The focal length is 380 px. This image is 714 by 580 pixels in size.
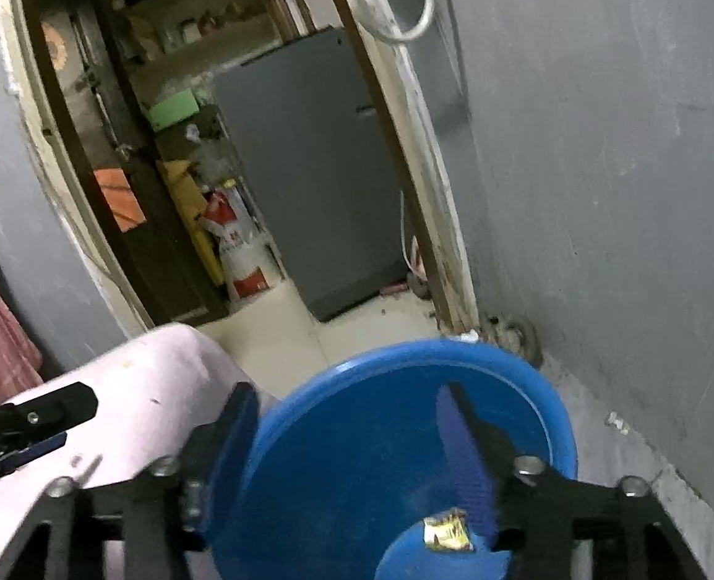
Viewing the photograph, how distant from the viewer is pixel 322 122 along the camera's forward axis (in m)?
1.017

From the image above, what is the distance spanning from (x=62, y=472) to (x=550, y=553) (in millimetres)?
295

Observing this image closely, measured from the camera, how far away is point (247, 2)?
1.483 metres

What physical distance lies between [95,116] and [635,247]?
1.729 metres

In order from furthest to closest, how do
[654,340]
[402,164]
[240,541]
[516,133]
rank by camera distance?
1. [402,164]
2. [516,133]
3. [654,340]
4. [240,541]

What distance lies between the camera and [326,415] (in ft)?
1.161

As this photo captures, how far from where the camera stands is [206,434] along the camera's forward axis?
3.48 inches

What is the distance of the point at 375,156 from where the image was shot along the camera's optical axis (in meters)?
1.099

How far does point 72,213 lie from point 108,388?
1.737ft

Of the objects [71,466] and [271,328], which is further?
[271,328]

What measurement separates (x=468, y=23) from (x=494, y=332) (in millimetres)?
699

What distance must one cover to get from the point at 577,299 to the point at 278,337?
0.979 m

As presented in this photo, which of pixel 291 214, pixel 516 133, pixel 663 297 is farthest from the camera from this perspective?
pixel 291 214

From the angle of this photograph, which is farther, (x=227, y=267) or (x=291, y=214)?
(x=227, y=267)

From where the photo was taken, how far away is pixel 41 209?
560 millimetres

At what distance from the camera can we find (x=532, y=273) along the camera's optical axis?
2.491 ft

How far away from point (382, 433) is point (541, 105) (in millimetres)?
533

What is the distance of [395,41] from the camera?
550 millimetres

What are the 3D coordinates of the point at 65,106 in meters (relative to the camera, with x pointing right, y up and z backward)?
(-0.650, 0.421, -0.591)

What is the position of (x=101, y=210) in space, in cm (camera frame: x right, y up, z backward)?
(-56.0, 17.9, -68.8)

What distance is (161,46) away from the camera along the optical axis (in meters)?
1.460

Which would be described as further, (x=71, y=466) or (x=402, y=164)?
(x=402, y=164)

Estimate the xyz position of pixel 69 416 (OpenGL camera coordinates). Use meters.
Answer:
(-0.125, -0.055, -0.124)
